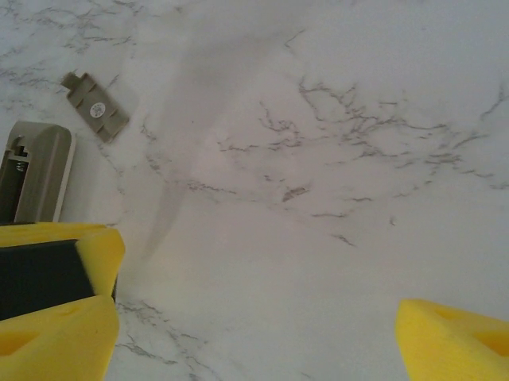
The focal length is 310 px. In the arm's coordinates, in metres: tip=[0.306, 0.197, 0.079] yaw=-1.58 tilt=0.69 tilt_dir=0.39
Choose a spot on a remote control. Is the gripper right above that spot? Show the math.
Remote control: pixel (36, 170)
Where the gripper would land: (298, 290)
Gap right in the image ≈ -0.158 m
Gap up in the image ≈ 0.069 m
Image right, in the arm's axes = (cos(yaw), sin(yaw)) = (cos(-1.58), sin(-1.58)) = (-0.009, -1.000)
Image up, in the arm's axes = (-sin(yaw), cos(yaw)) = (1.000, -0.009)
Move = gap right · image right + gap up · image up = -0.158 · (-0.009, -1.000) + 0.069 · (1.000, -0.009) = (0.070, 0.157) m
New position = tip + move = (0.306, 0.197) + (0.070, 0.157) = (0.376, 0.354) m
Distance to move = √(0.070² + 0.157²) = 0.172 m
Lined up (within 0.02 m)? 0.172 ≥ 0.02, so no
